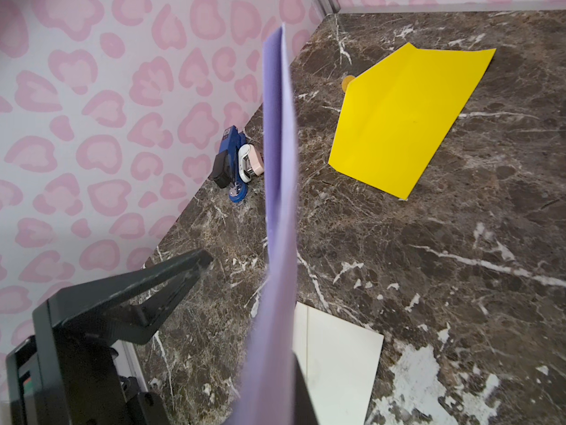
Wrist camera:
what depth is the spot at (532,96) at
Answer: It's roughly 34.3 cm from the lens.
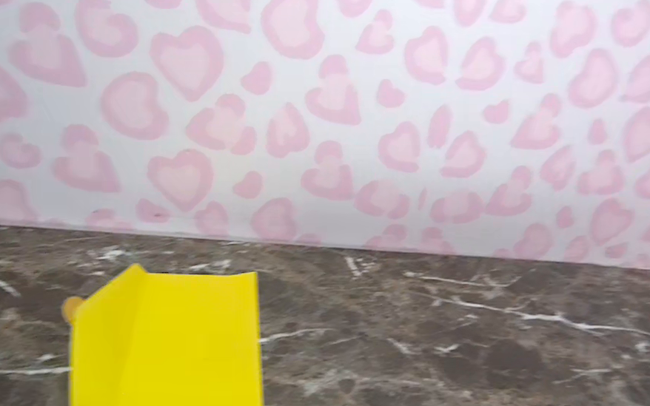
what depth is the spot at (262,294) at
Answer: It's roughly 53.0 cm from the lens.
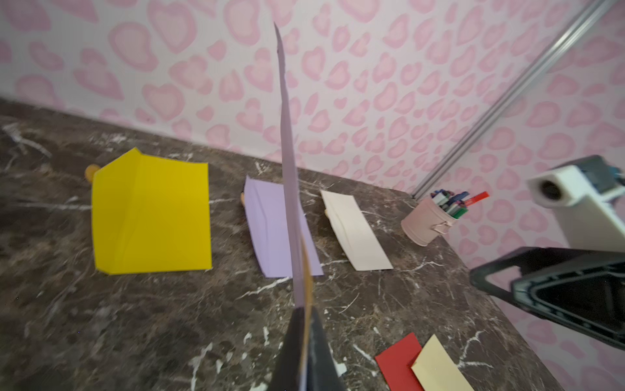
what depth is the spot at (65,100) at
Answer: It's roughly 40.2 cm from the lens.
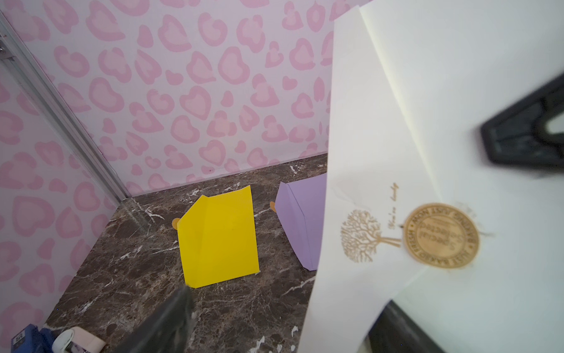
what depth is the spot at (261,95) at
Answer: It's roughly 52.0 cm from the lens.
